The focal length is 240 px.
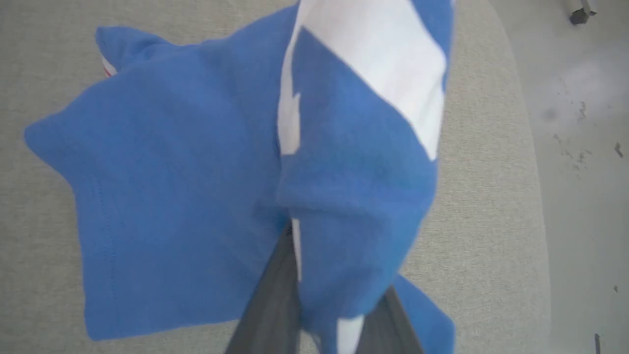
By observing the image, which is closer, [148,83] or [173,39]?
[148,83]

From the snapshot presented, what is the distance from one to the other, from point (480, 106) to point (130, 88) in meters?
0.297

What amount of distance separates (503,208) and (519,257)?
0.167 ft

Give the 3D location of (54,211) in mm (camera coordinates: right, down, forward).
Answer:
(-165, 23, 147)

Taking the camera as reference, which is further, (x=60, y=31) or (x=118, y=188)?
(x=60, y=31)

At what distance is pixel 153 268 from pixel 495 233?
279mm

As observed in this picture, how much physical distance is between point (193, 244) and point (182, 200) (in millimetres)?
24

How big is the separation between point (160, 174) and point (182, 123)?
0.031 meters

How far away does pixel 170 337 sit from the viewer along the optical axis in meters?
0.153

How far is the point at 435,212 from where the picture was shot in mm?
213

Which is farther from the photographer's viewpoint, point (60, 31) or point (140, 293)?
point (60, 31)

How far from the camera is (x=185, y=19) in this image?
19.1 cm

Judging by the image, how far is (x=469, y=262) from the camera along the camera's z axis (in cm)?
21.5

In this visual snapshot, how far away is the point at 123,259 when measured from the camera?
5.06 inches

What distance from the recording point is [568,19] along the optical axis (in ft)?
2.804

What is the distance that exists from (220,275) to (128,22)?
202 mm

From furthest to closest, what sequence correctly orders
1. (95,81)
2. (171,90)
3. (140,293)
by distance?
(95,81) → (140,293) → (171,90)

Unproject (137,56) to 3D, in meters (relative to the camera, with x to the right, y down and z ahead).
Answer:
(-0.100, -0.068, 0.134)

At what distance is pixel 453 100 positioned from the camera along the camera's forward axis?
0.795 ft

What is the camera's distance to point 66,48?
165mm

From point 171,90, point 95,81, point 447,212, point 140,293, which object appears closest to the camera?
point 171,90

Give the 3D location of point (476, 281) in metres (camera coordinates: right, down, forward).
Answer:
(0.145, 0.094, 0.215)

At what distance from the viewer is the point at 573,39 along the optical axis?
2.735 feet
